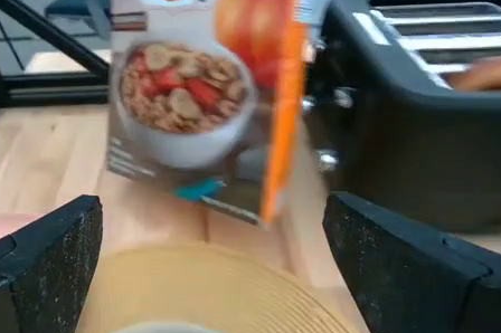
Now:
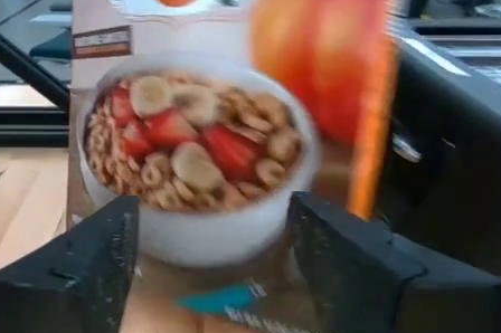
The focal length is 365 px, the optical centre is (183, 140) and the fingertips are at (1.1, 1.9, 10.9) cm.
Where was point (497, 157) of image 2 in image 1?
[388, 103]
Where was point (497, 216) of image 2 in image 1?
[389, 140]
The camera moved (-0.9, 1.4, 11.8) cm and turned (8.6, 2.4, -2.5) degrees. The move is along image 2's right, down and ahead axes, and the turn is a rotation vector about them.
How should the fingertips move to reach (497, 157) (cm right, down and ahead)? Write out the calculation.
Same point in image 1: (388, 103)
Lens distortion: small
Corrected for the turn = (388, 103) rotated by (-8.6, -2.4, 2.5) degrees = (368, 167)
Parallax in x = 368 - 497 = -129 px
Pixels from centre = 368 - 183 = 185 px
Depth = (focal length · move right - pixels from centre · move ahead) / parallax = (365 · (-0.9) - 185 · 11.8) / (-129) = (-328.5 - 2183) / (-129) = -2511.5 / (-129) = 19.5 cm
Right of the camera ≈ 17.0 cm
Down from the camera ≈ 0.9 cm
From the fingertips = (right, down, depth) - fingertips = (17.0, 0.9, 19.5) - (1.1, 1.9, 10.9) = (15.9, -1.0, 8.6) cm
Is that point where the fingertips would close? no
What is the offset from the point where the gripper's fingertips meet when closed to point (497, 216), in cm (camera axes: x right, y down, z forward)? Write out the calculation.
Same point in image 1: (389, 140)
Lens distortion: small
Corrected for the turn = (389, 140) rotated by (-8.6, -2.4, 2.5) degrees = (370, 203)
Parallax in x = 370 - 497 = -127 px
Pixels from centre = 370 - 183 = 187 px
Depth = (focal length · move right - pixels from centre · move ahead) / parallax = (365 · (-0.9) - 187 · 11.8) / (-127) = (-328.5 - 2206.6) / (-127) = -2535.1 / (-127) = 20.0 cm
Right of the camera ≈ 17.5 cm
Down from the camera ≈ 4.2 cm
From the fingertips = (right, down, depth) - fingertips = (17.5, 4.2, 20.0) - (1.1, 1.9, 10.9) = (16.4, 2.3, 9.1) cm
Is that point where the fingertips would close? no
